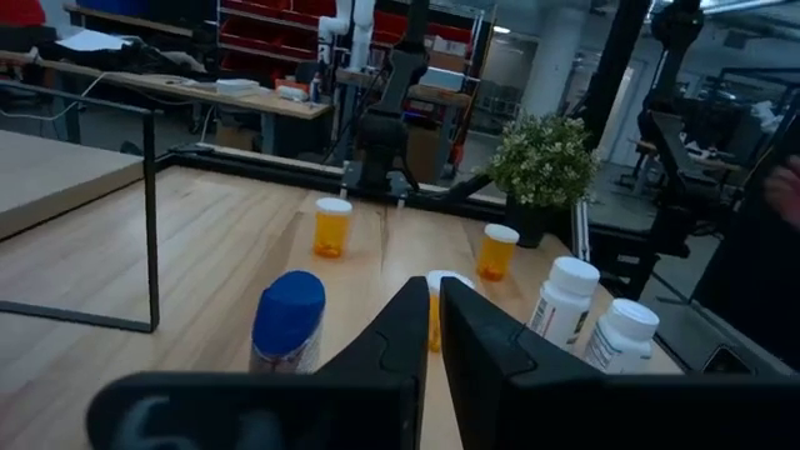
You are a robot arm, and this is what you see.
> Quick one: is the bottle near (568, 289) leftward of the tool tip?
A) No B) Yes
A
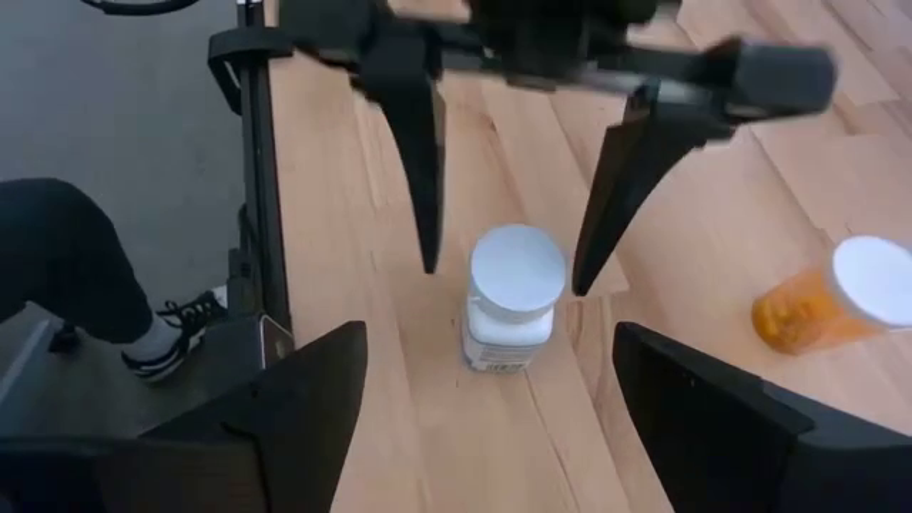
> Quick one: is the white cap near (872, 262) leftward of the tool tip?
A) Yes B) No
B
